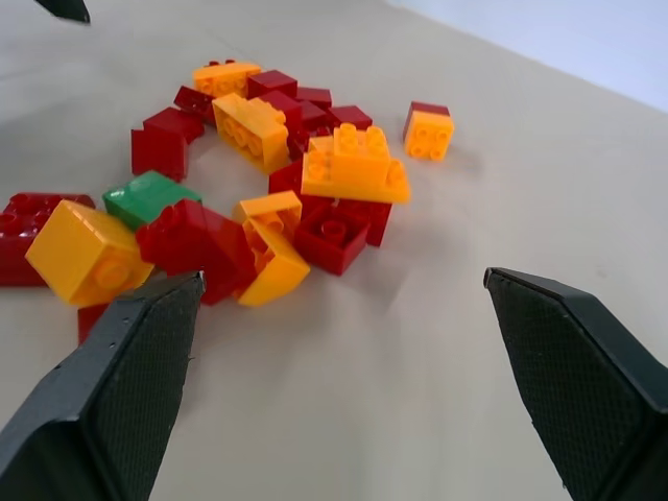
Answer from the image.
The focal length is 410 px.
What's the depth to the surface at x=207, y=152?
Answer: 297mm.
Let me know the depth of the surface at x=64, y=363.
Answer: 61mm.
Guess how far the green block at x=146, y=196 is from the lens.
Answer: 213mm.
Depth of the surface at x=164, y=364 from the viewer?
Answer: 76mm.
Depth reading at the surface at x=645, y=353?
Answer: 64mm.
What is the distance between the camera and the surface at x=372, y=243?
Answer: 246mm.
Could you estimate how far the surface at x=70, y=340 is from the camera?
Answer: 188mm.
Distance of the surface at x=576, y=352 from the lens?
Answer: 68mm.
